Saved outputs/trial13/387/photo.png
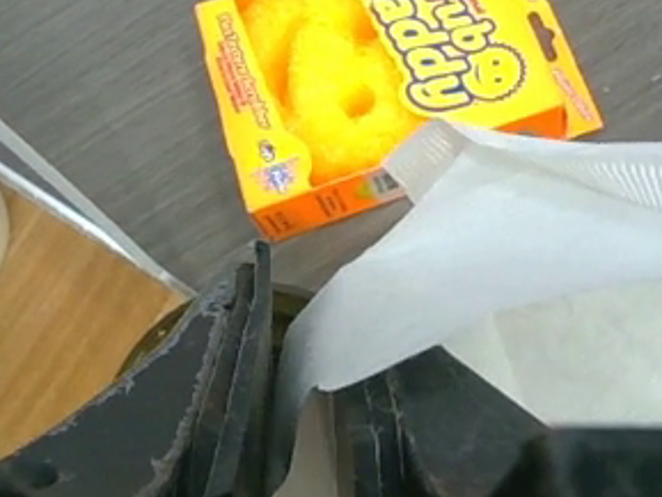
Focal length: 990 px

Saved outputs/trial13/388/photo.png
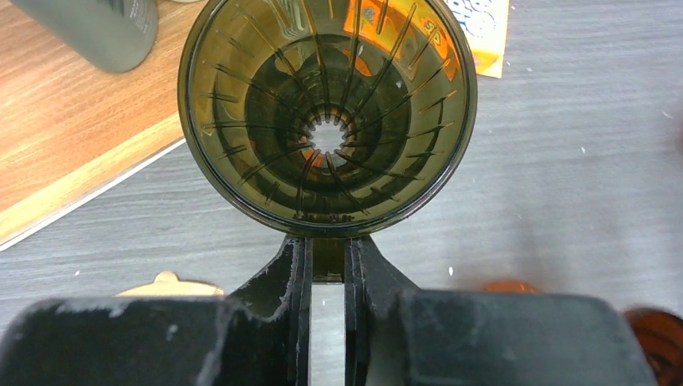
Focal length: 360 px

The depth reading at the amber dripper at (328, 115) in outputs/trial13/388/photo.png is 194 millimetres.
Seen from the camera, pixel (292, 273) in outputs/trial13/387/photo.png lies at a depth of 431 millimetres.
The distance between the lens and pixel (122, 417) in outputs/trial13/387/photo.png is 87 millimetres.
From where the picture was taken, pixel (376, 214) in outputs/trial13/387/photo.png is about 431 millimetres away.
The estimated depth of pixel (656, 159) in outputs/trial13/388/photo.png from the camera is 347 millimetres.
